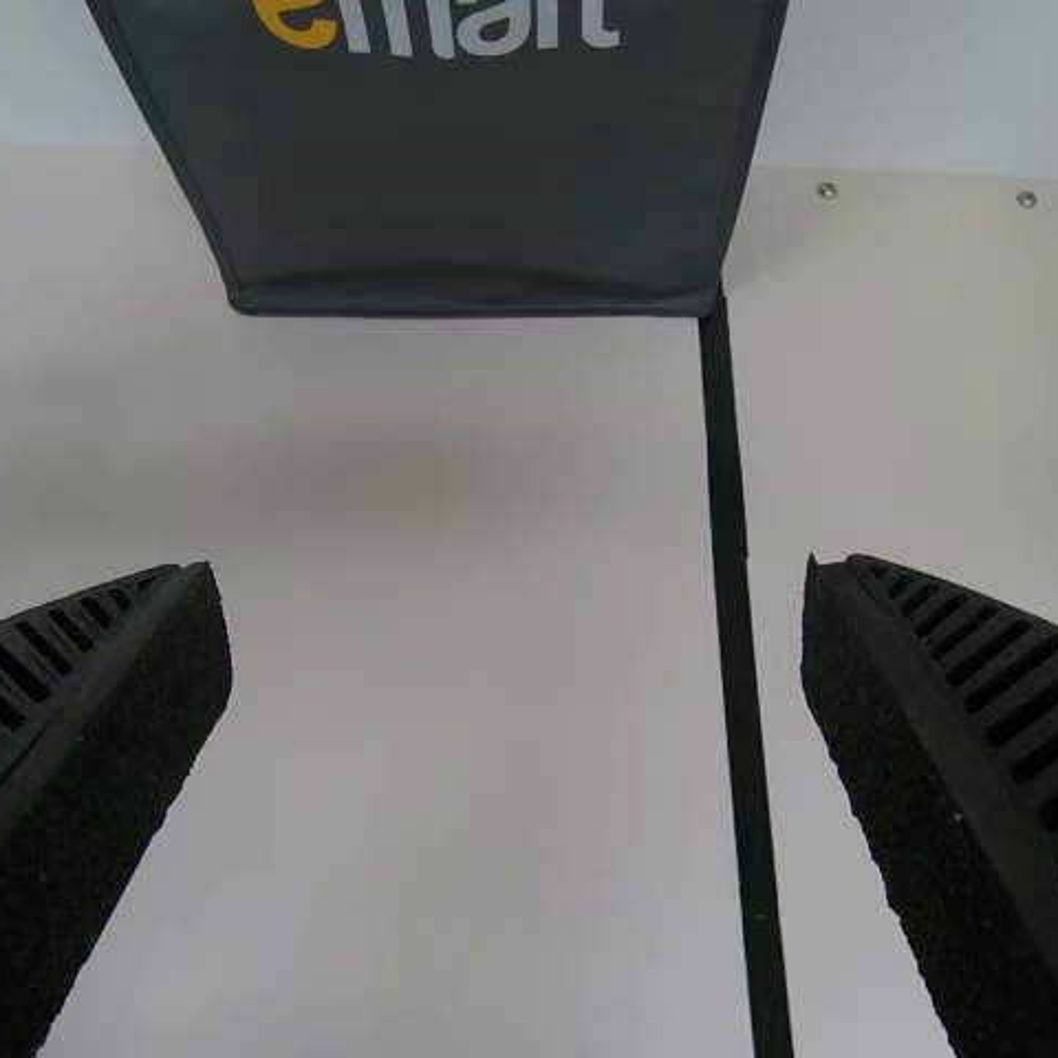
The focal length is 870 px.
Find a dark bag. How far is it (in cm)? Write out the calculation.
Location: (382, 155)
Opposite edges: (168, 157), (748, 157)
Apparent span = 748 - 168 = 580 px
Actual span ≈ 28.8 cm
Distance from the camera = focal length · actual span / apparent span = 870 · 28.8 / 580 = 43.2 cm
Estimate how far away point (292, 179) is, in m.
0.432
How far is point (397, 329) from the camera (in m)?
0.524
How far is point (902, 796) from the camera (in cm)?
8.4
